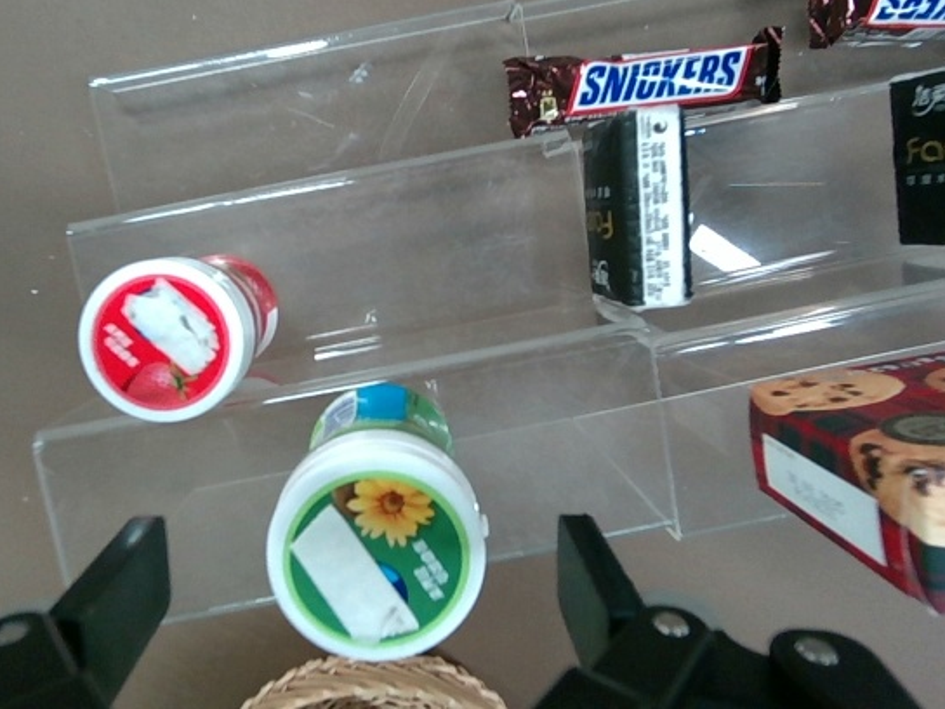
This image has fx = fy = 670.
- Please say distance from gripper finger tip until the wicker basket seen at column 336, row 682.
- I'd put it at 0.267 meters.
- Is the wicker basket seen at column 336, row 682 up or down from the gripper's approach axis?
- It's down in the gripper's frame.
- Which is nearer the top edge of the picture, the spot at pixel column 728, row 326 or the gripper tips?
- The spot at pixel column 728, row 326 is closer to the top edge than the gripper tips.
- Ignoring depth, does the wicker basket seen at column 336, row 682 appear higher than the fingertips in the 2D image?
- No.
